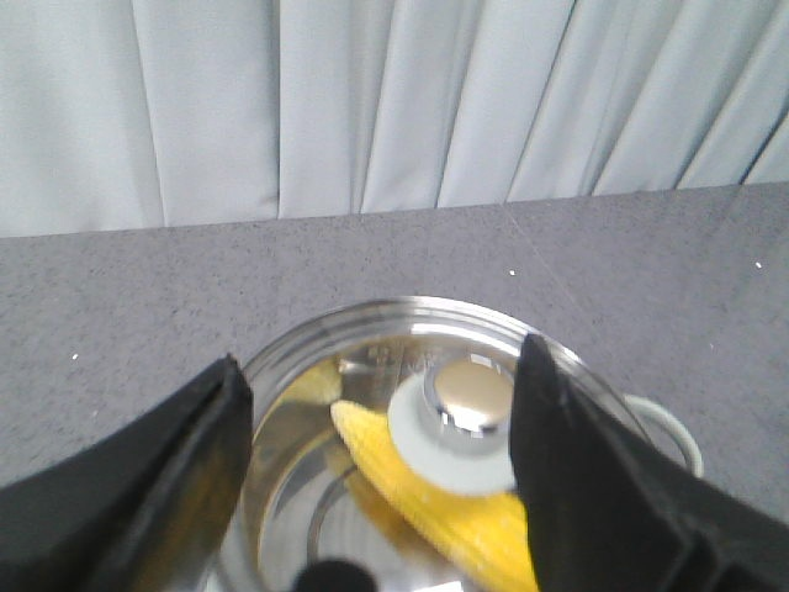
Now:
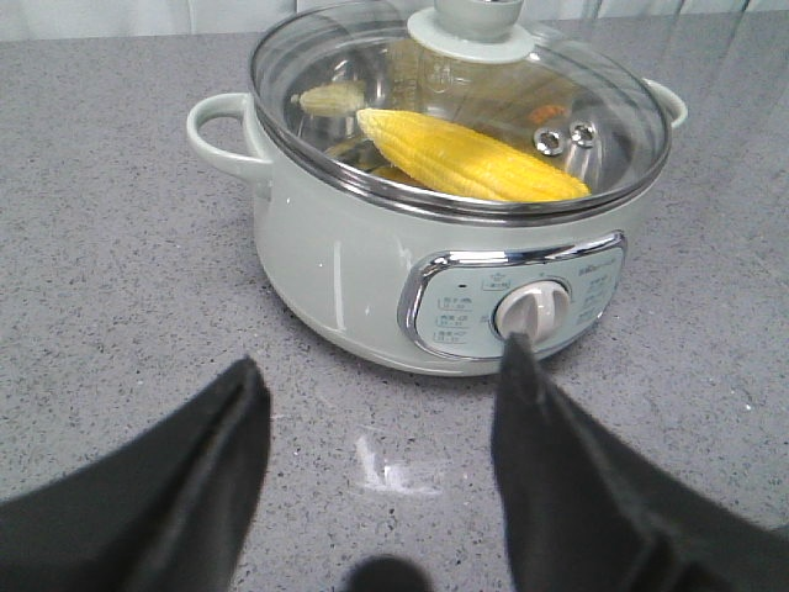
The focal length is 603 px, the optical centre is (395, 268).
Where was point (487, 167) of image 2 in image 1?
[477, 531]
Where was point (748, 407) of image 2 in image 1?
out of view
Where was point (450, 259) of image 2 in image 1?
out of view
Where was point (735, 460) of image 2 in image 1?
out of view
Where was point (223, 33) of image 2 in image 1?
[199, 226]
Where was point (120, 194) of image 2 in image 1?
hidden
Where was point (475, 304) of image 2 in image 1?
out of view
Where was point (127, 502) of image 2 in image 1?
on the gripper
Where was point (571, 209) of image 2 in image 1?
out of view
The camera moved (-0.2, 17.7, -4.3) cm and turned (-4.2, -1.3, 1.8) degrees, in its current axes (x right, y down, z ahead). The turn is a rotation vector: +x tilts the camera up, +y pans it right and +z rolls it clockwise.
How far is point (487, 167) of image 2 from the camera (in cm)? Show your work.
In image 1: (477, 531)
Lens distortion: small
Without the rotation = (477, 531) rotated by (4.2, 1.3, -1.8) degrees = (496, 478)
Disparity in y = 478 − 167 = 311 px
Pixels from centre = 478 − 268 = 210 px
Depth = (focal length × move down − pixels from centre × move ahead) ÷ disparity = (603 × 17.7 − 210 × (-4.3)) ÷ 311 = (10673.1 − (-903)) ÷ 311 = 11576.1 ÷ 311 = 37.2 cm
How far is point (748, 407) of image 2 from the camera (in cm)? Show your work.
In image 1: out of view, so can't triangulate
Depth by eye ≈ 37.5 cm
